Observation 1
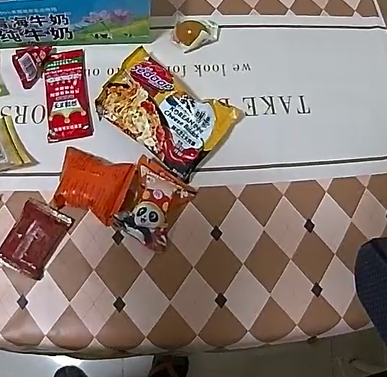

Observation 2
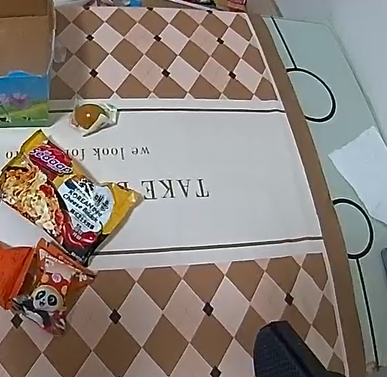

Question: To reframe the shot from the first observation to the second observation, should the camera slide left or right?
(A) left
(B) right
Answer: B

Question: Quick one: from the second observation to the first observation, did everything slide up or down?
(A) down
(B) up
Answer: B

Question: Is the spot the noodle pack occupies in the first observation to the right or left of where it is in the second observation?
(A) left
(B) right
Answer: B

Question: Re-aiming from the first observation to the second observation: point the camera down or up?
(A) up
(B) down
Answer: A

